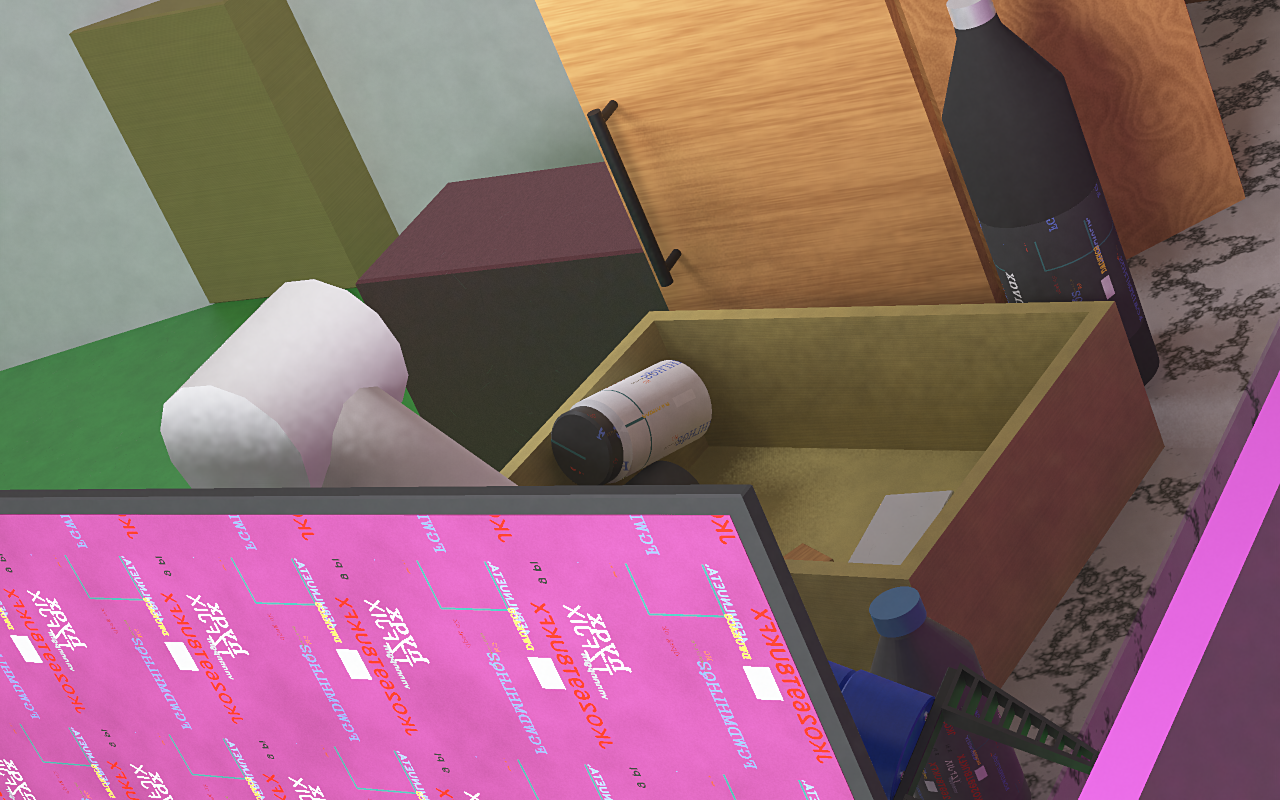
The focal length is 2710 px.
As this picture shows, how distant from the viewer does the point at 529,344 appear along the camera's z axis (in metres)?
3.55

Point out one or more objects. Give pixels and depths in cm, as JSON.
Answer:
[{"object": "bottle", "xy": [1034, 176], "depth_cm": 184.4}]

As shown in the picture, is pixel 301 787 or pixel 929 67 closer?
pixel 301 787

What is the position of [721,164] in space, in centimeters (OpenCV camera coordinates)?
(6.3, -18.3, 210.3)

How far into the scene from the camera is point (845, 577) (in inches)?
64.71

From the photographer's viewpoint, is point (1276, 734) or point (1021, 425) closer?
point (1276, 734)

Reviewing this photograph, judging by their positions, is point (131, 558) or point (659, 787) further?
point (131, 558)

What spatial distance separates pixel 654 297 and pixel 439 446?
193.6 cm

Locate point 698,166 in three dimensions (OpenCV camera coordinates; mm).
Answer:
(46, -182, 2113)

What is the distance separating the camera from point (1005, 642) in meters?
1.70

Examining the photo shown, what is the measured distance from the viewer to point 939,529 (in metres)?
1.65

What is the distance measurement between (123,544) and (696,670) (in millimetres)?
302

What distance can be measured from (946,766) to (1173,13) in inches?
28.83

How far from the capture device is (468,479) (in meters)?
1.47

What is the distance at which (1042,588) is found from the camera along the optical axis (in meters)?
1.73

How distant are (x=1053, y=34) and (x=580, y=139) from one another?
9.656 ft

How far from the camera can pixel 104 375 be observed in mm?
5074

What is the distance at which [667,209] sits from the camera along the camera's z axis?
7.054ft
